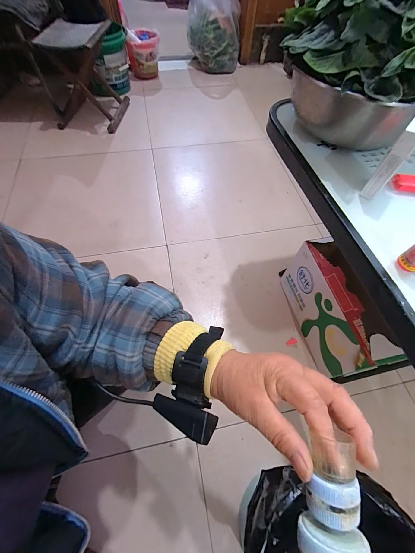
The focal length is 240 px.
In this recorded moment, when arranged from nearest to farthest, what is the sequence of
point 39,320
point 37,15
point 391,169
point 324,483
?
point 324,483, point 39,320, point 391,169, point 37,15

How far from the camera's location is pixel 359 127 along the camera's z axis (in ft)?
1.27

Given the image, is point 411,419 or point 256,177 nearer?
point 411,419

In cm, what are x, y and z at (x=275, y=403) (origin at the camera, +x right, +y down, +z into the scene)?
(5.8, 10.8, 20.5)

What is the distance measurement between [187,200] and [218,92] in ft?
3.49

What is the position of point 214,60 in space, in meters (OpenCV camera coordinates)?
(0.050, -1.468, 1.636)

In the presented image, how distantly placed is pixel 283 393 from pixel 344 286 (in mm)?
445

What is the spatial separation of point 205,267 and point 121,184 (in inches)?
22.32

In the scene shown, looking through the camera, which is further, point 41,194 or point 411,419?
point 41,194

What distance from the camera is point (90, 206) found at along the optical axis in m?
1.01

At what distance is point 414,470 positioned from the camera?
1.992 ft

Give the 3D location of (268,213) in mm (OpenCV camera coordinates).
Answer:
(256, -266, 1016)

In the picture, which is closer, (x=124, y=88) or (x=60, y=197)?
(x=60, y=197)

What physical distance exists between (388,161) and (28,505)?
0.55m

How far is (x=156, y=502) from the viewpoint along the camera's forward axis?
1.785ft

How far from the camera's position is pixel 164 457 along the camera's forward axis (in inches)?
22.87

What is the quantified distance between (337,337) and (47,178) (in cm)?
126.6

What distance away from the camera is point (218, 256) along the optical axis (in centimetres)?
88.0

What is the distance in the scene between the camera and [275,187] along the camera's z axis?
3.593 ft

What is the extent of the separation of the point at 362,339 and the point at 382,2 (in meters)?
0.53

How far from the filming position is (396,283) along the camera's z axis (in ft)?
0.98

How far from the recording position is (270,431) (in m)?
0.19

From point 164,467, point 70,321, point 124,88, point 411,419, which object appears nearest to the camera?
point 70,321
